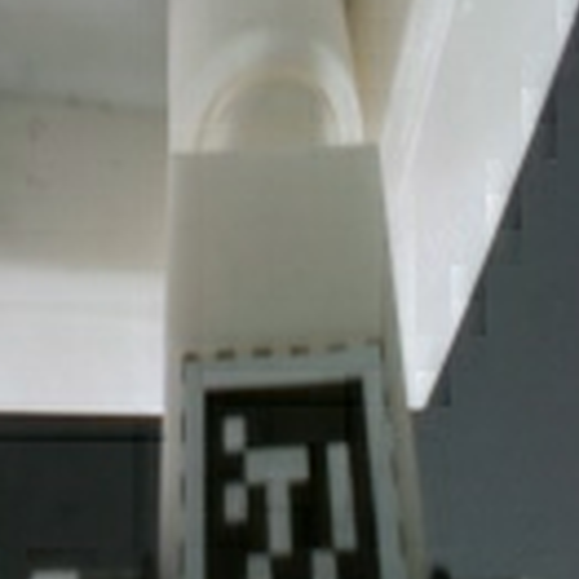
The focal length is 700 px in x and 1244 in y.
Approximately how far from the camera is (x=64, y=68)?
0.453 ft

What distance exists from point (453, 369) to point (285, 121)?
0.112 meters

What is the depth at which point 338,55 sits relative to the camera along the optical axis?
0.114m

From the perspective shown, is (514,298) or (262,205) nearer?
(262,205)

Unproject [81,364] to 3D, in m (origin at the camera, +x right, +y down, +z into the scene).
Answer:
(-0.042, 0.009, 0.140)

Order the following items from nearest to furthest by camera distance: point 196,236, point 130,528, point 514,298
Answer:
1. point 196,236
2. point 514,298
3. point 130,528

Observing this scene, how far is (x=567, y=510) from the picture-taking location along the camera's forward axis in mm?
257

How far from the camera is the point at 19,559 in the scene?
8.96 inches

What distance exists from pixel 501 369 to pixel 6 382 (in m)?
0.140

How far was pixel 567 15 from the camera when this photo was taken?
0.115 metres

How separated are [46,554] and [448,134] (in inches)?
6.46

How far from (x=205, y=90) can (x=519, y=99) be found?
0.177 feet

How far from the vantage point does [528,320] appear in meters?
0.202

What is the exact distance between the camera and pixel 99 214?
0.437 feet

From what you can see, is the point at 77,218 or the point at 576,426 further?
the point at 576,426

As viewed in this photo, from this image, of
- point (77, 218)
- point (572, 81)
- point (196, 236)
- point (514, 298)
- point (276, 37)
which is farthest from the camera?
point (514, 298)

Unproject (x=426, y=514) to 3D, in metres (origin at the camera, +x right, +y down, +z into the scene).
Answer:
(0.047, 0.044, 0.246)

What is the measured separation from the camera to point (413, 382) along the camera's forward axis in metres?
0.158

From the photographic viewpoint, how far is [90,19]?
0.134 m

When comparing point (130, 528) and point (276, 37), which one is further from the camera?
point (130, 528)

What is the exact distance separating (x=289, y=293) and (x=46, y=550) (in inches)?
6.84

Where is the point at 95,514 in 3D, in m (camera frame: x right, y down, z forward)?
(-0.062, 0.041, 0.222)

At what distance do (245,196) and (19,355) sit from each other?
0.072 m
